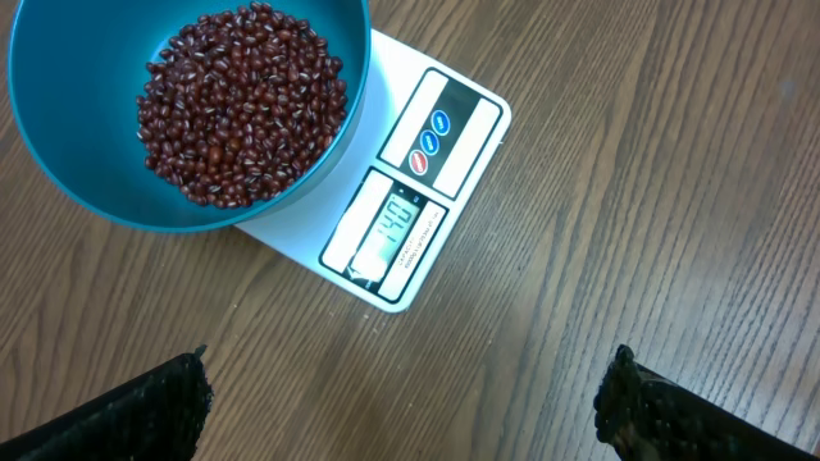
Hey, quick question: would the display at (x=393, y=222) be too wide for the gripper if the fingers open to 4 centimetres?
no
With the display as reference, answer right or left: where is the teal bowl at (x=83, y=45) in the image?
left
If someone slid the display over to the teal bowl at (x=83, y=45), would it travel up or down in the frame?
up
